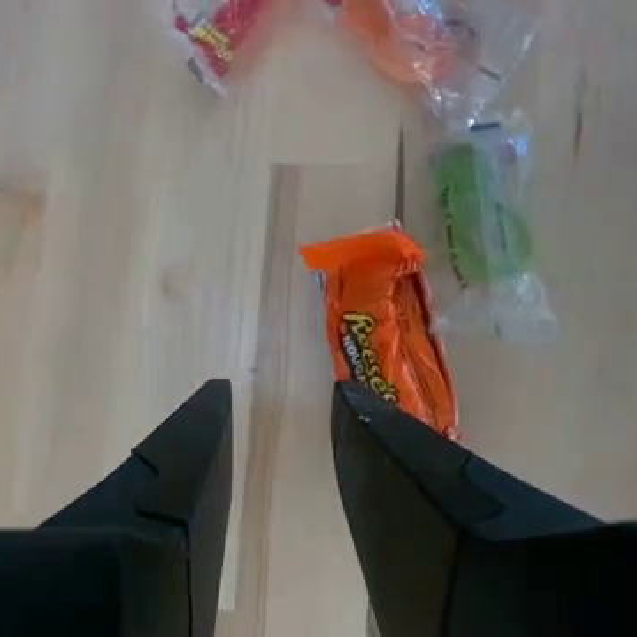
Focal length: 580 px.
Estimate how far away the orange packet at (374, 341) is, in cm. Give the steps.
Real size: about 3.2 cm
Edge pixels: (330, 351), (432, 329)
Apparent size = sqrt((432 - 330)^2 + (351 - 329)^2) = 104 px
Distance = focal length * real size / apparent size = 580 * 3.2 / 104 = 17.8 cm
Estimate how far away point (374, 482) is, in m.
0.085
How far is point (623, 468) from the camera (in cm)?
17.1
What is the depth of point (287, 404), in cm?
19.5
